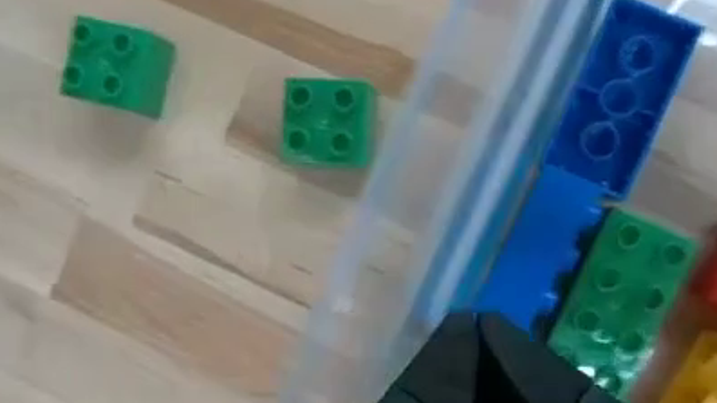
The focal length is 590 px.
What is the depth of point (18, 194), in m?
0.250
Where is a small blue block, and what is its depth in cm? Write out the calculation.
Position in the image: (643, 46)
Edges: (586, 178), (659, 9)
Size in the image = √((659 − 586)² + (178 − 9)²) = 184 px
True size ≈ 6.2 cm
Distance = focal length × true size ÷ size in the image = 590 × 6.2 ÷ 184 = 19.9 cm
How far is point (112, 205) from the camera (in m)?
0.246
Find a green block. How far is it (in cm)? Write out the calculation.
Position in the image: (118, 67)
Edges: (108, 104), (128, 26)
Size in the image = √((128 − 108)² + (104 − 26)²) = 81 px
True size ≈ 3.1 cm
Distance = focal length × true size ÷ size in the image = 590 × 3.1 ÷ 81 = 22.6 cm
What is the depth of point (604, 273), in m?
0.201
